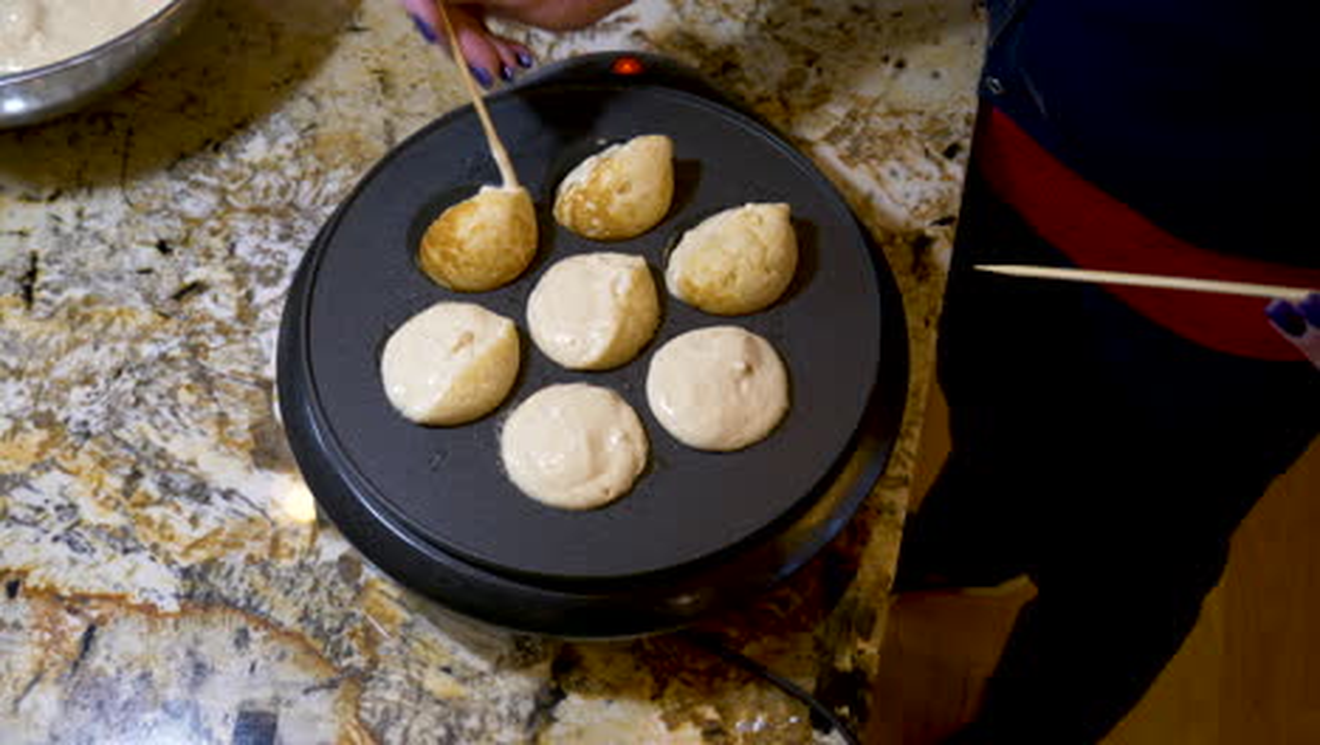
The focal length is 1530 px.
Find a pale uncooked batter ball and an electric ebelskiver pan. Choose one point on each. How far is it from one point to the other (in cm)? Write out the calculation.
Pale uncooked batter ball: at (573, 447), depth ≈ 60.4 cm
Electric ebelskiver pan: at (681, 489), depth ≈ 60.9 cm
Difference across the image ≈ 4.6 cm
Depth difference = 60.9 − 60.4 = 0.5 cm
Straight-line distance = √(difference across the image² + depth difference²) = √(4.6² + 0.5²) = 4.6 cm
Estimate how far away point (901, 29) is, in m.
0.81
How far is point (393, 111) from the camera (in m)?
0.79
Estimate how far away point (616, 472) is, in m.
0.61
